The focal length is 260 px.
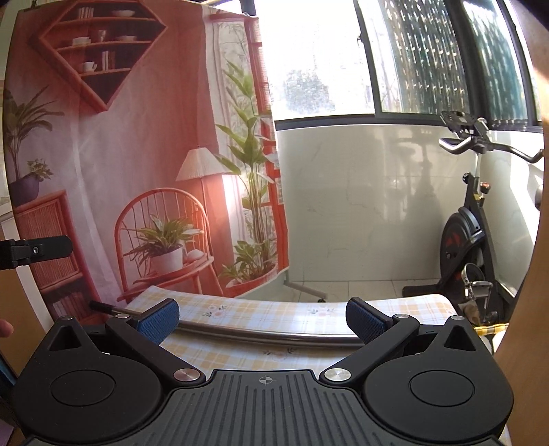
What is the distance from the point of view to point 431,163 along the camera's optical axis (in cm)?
122.6

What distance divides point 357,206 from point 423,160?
20.08 inches

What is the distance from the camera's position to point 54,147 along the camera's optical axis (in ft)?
1.917

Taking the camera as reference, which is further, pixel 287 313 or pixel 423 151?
pixel 423 151

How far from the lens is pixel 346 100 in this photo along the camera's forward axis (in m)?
1.355

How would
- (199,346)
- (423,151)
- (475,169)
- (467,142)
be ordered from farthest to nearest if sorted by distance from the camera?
1. (423,151)
2. (475,169)
3. (467,142)
4. (199,346)

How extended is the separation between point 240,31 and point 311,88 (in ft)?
1.932

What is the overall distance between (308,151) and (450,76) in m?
1.202

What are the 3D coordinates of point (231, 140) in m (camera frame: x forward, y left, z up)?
(1.094, 0.142, 0.448)

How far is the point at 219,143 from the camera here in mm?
1050

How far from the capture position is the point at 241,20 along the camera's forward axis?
981 mm

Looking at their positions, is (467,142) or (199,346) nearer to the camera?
(199,346)

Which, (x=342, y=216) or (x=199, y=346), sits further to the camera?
(x=342, y=216)

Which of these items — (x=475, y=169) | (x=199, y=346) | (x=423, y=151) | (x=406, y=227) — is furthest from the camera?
(x=406, y=227)

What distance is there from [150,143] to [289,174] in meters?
0.856

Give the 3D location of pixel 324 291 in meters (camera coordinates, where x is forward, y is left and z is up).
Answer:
(1.544, -0.380, -0.321)

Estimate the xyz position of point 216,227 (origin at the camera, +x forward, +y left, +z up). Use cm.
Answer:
(111.7, 20.5, 5.5)

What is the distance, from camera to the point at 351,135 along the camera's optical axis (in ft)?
4.313

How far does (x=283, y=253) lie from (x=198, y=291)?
55.9 centimetres

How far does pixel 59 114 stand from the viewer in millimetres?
567

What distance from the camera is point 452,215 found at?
3.555 ft

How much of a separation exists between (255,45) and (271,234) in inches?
41.25

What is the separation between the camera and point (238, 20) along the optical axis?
0.968m
